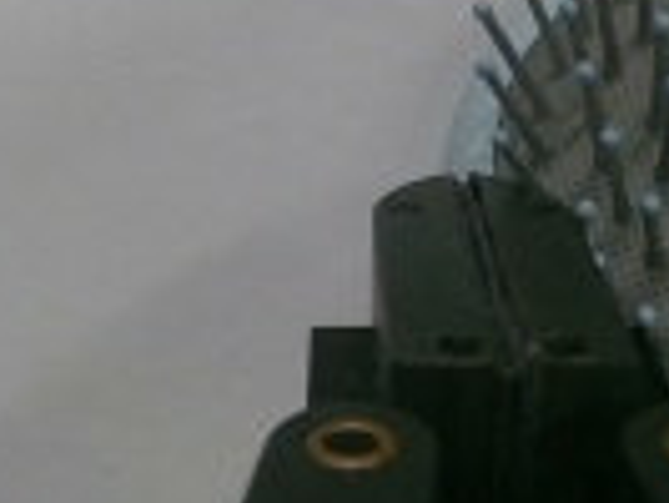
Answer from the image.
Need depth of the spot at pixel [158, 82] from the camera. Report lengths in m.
0.141 m
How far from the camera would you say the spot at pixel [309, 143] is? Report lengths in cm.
13.6 cm
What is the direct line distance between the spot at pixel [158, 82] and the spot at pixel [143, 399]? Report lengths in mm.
43 mm
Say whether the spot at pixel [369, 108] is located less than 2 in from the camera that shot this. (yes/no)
no
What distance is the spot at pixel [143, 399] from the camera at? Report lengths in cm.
12.0 cm
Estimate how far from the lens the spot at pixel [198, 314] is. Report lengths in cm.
12.5 cm
